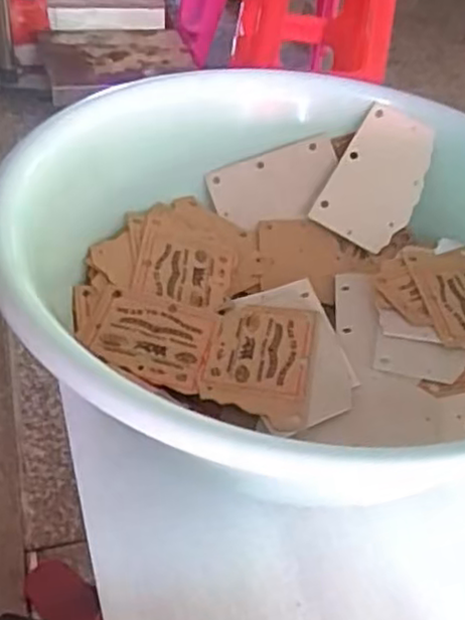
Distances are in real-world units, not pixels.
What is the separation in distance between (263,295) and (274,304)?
16mm

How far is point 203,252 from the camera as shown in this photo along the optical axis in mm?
408

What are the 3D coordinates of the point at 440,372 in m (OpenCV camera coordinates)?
(0.108, 0.033, 0.347)

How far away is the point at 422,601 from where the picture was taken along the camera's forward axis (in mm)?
289

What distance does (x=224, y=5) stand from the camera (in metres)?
2.30

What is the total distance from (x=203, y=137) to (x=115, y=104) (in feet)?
0.21

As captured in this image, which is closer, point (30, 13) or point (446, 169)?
point (446, 169)

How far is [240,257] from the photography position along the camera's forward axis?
0.42m

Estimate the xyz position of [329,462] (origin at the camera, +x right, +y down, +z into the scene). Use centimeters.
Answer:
(3.2, 5.1, 22.4)

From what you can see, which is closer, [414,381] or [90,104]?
[414,381]

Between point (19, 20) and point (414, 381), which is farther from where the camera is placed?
point (19, 20)

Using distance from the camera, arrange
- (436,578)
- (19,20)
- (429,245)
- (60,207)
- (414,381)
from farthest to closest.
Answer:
(19,20), (429,245), (60,207), (414,381), (436,578)

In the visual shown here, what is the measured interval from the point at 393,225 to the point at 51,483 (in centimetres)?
89.7

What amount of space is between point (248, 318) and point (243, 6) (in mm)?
2046

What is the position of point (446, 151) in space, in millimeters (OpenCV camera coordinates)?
(134, -99, 428)

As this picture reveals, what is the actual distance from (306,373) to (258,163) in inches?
6.72

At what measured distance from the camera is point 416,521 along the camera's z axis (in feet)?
0.99

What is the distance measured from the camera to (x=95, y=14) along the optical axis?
6.692ft

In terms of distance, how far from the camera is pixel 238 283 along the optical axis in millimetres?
404

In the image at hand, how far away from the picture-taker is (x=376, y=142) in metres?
0.44

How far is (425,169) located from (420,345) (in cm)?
13.3

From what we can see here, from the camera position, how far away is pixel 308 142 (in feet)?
1.49

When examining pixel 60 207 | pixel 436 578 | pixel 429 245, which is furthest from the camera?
pixel 429 245
